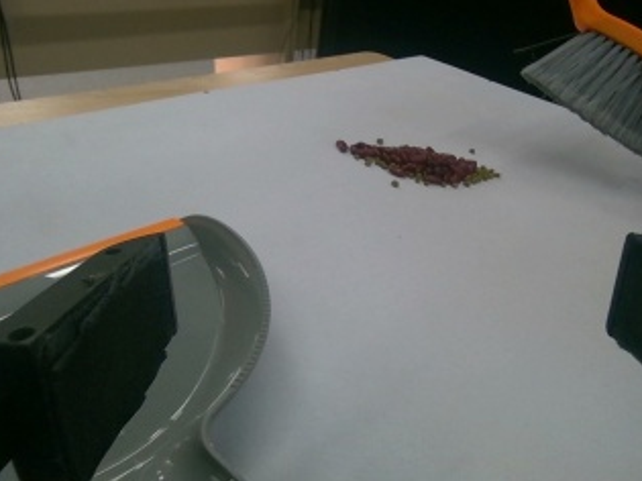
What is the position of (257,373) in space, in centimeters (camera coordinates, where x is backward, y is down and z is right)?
(-19.5, 5.9, -2.7)

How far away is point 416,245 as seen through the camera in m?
0.28

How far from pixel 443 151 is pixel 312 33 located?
5.346 feet

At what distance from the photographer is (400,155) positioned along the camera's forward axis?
37.8 centimetres

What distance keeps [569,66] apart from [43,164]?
0.42m

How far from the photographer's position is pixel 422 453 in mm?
172

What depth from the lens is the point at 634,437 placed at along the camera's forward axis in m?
0.19

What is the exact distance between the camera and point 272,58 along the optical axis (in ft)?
5.90

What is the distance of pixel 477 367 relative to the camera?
8.26 inches

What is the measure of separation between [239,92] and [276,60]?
4.803 ft

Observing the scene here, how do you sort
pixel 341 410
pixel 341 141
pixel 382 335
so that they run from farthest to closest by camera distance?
pixel 341 141 → pixel 382 335 → pixel 341 410

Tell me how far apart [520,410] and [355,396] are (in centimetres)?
7.5

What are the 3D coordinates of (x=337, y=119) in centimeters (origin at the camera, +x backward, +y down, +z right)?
(-44.7, -12.3, 1.7)

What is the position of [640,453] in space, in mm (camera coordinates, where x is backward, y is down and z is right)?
(-181, 91, 137)

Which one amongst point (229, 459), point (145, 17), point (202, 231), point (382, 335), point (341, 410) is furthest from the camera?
point (145, 17)

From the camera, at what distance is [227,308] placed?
0.716ft

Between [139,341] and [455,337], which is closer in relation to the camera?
[139,341]

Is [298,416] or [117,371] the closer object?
[117,371]

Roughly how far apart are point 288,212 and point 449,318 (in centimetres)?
12.7

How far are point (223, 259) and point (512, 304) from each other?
0.16 metres

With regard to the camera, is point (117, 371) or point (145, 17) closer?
point (117, 371)

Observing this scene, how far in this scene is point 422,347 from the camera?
0.22 meters

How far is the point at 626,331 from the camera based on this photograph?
8.4 centimetres
